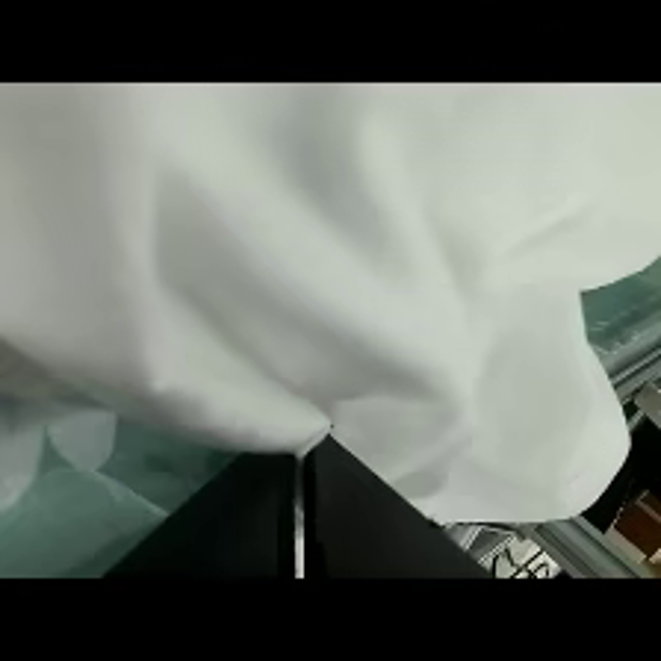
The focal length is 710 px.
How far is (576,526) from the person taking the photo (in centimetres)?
35.3

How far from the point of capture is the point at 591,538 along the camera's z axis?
349mm

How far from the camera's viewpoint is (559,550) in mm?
350
